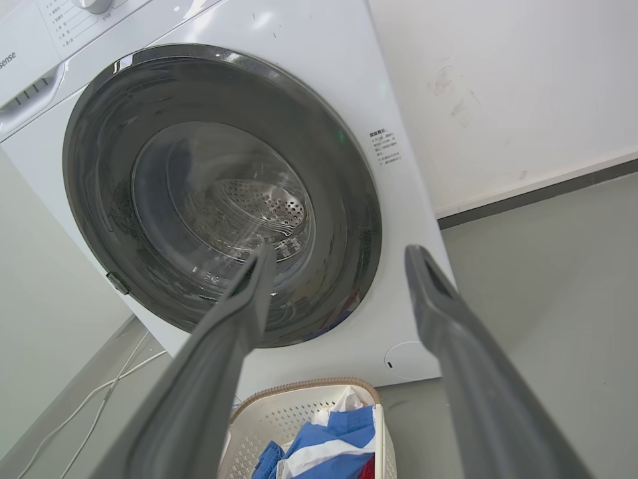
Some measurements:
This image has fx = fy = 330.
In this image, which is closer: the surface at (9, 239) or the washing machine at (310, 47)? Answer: The washing machine at (310, 47).
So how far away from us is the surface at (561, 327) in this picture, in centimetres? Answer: Approx. 63.4 centimetres.
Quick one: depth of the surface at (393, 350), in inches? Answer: Approx. 24.1 inches.
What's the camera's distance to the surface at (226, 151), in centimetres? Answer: Approx. 49.4 centimetres.
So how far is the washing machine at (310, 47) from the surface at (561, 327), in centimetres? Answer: Approx. 69.4 centimetres.
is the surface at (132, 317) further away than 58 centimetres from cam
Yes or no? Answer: Yes.
